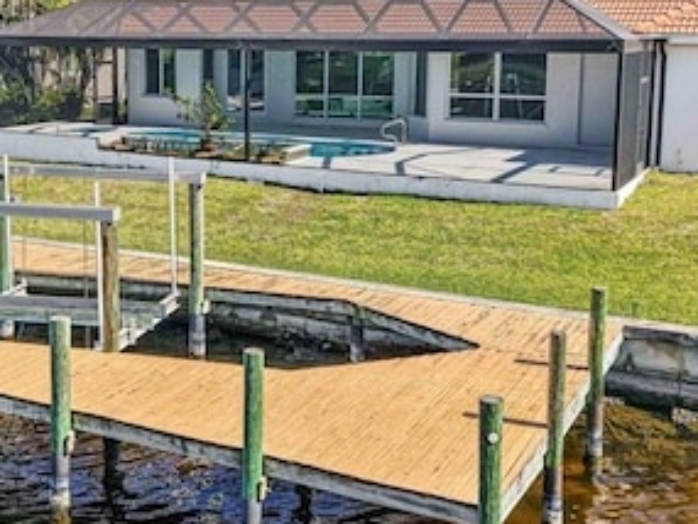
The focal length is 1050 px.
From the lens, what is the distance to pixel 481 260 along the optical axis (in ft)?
54.1

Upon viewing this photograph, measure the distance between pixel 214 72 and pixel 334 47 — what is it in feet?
20.8

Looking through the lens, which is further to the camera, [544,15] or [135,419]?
[544,15]

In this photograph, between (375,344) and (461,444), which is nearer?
(461,444)

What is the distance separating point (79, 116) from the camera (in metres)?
26.9

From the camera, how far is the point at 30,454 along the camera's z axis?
11.7 meters

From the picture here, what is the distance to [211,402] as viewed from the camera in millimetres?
10628

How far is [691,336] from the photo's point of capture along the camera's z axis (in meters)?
13.4

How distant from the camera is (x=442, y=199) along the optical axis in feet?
62.8

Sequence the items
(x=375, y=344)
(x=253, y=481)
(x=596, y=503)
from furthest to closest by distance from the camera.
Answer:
1. (x=375, y=344)
2. (x=596, y=503)
3. (x=253, y=481)

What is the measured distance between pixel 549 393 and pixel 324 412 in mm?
2112

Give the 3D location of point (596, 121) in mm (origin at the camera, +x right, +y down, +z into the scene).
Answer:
(5366, -3114, 23596)

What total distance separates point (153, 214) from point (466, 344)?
8.63m

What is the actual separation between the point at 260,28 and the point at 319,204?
5.23 metres

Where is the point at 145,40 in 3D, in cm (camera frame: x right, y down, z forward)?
(-451, -493, 2283)

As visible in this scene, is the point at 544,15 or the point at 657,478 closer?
the point at 657,478

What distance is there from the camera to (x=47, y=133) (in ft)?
78.2

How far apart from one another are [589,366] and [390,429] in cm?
310

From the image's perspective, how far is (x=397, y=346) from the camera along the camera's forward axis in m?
14.9

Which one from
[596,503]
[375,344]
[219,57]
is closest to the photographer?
[596,503]

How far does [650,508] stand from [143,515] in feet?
16.3

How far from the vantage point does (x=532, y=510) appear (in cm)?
1070

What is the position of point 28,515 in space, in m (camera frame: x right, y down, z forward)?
(-3.17, 2.50, 10.39)
